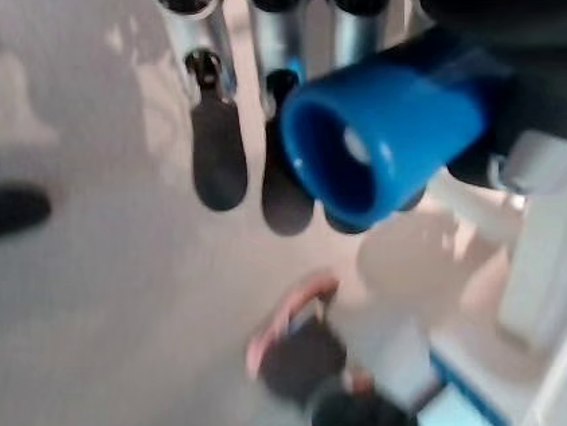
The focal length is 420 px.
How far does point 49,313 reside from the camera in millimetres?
658

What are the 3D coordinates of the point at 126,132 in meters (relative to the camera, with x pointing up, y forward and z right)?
(0.109, 0.611, -0.212)

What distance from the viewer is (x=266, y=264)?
2.799ft

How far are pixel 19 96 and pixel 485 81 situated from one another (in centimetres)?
58.3

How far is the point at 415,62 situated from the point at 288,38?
0.054m

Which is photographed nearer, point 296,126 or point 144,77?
point 296,126

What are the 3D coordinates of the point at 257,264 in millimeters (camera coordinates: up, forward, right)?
(-103, 840, -52)

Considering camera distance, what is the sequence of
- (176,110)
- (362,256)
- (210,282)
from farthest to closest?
(362,256) > (210,282) > (176,110)

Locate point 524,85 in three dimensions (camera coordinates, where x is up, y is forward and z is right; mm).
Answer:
(23, 72, 43)

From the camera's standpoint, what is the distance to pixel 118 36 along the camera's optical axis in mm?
560

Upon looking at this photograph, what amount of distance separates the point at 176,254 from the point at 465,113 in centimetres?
69.0

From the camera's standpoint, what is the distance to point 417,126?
0.261 feet

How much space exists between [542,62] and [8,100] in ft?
1.975

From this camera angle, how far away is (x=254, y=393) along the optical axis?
1.003m

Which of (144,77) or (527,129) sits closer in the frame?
(527,129)

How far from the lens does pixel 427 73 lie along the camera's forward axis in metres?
0.082

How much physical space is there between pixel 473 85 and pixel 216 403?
1002 millimetres

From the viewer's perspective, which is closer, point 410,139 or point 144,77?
point 410,139

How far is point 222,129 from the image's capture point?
12.1 cm

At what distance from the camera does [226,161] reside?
12.3 centimetres

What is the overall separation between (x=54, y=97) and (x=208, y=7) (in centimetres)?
51.8

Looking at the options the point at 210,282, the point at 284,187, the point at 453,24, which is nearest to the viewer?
the point at 453,24

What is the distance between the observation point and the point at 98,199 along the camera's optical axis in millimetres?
630
